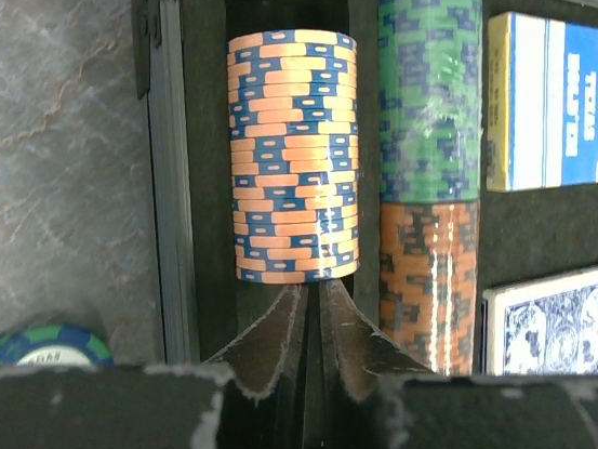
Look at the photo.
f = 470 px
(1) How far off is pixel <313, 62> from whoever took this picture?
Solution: roughly 0.12 m
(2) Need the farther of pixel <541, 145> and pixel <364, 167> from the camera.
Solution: pixel <541, 145>
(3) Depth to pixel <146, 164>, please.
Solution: roughly 0.17 m
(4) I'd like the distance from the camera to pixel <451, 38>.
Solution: roughly 0.14 m
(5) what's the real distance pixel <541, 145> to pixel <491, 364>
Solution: roughly 0.09 m
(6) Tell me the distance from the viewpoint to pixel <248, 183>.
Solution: roughly 0.13 m
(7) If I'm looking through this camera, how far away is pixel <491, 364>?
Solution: roughly 0.19 m
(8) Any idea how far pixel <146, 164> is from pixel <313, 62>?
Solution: roughly 0.08 m
